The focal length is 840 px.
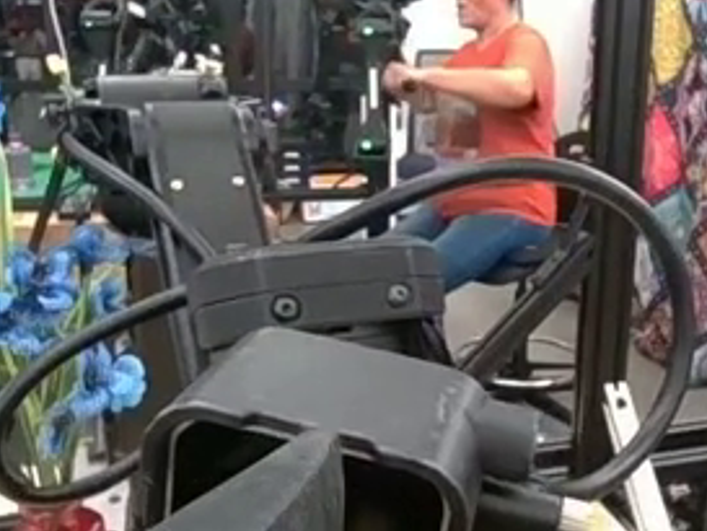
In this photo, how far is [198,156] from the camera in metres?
0.352

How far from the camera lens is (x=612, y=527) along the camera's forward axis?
0.671 m

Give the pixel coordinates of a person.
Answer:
[482, 99]

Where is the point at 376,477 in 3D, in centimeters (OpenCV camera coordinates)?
(0.4, 3.4, 13.3)

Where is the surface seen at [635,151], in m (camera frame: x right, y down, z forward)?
(0.223, -0.090, 0.648)

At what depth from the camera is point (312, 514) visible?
0.088 metres

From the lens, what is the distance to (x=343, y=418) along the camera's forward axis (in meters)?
0.138

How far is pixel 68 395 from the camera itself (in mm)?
412

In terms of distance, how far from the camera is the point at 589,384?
0.696 m

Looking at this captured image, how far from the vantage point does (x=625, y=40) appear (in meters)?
0.623

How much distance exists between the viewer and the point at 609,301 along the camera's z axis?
26.34 inches
